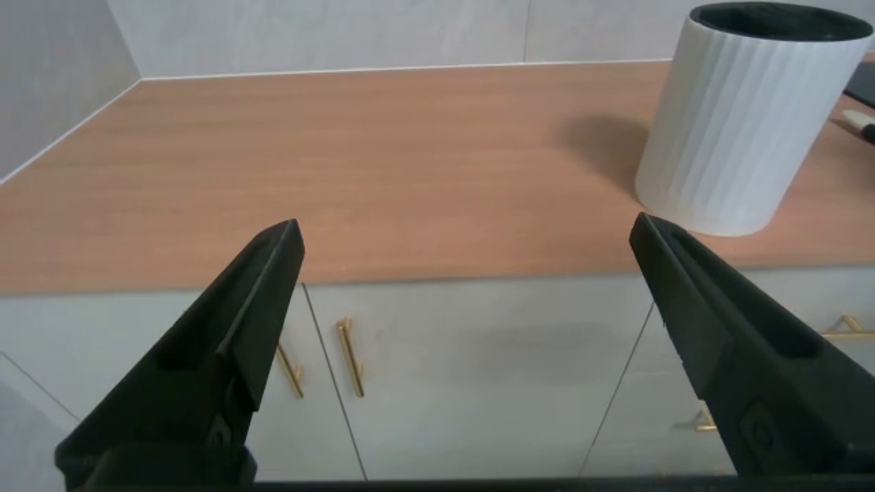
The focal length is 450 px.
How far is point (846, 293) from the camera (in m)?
0.54
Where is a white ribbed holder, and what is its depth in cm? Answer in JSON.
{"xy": [752, 90], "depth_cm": 39.2}
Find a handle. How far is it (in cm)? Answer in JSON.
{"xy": [345, 325], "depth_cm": 51.2}
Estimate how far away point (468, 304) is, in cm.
51.4
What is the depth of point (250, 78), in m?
0.91
